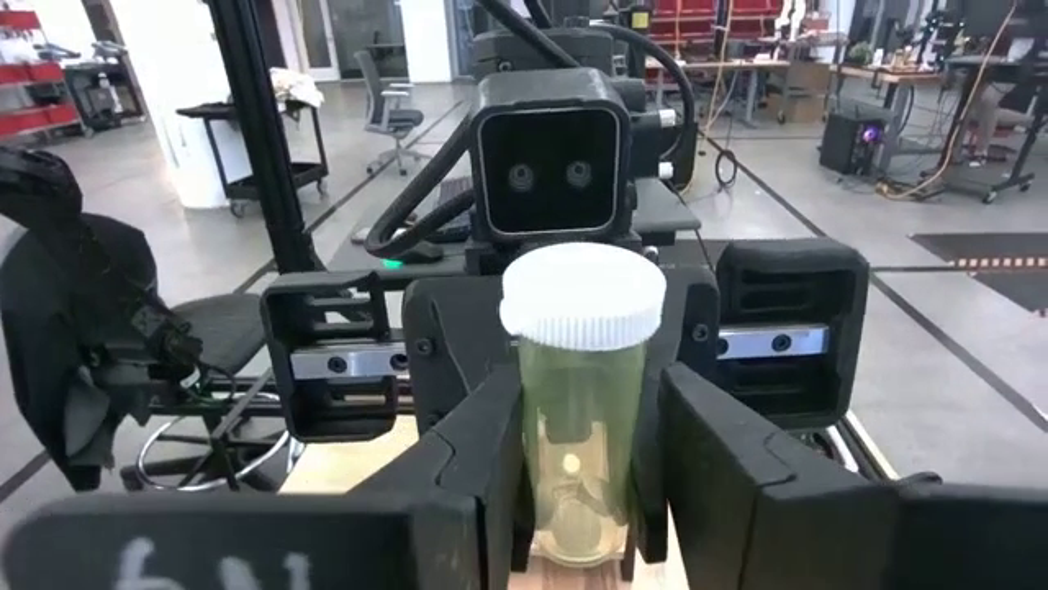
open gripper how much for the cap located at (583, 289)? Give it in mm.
24 millimetres

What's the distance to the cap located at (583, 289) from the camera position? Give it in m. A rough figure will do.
0.08 metres

